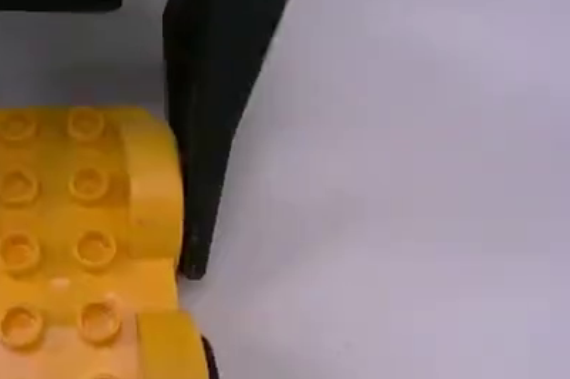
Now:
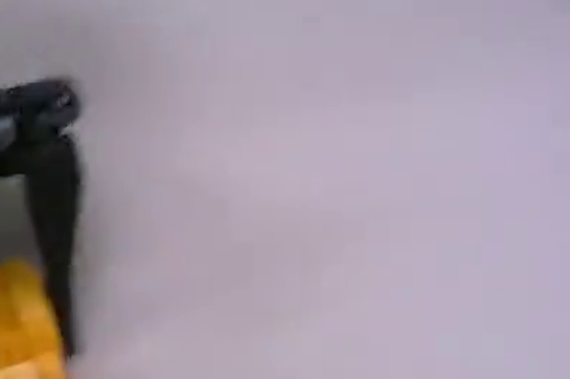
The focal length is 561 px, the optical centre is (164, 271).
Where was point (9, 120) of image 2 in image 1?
out of view
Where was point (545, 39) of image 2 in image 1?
out of view
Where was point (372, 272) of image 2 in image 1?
out of view
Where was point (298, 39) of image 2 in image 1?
out of view
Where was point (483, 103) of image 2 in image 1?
out of view
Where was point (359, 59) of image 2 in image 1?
out of view
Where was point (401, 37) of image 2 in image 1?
out of view
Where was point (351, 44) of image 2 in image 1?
out of view
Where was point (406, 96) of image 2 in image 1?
out of view
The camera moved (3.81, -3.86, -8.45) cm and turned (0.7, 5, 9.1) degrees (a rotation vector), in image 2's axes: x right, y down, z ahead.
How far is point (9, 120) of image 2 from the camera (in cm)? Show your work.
In image 1: out of view, so can't triangulate
Depth ≈ 17.5 cm
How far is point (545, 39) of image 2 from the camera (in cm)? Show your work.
In image 1: out of view, so can't triangulate
Depth ≈ 34.2 cm
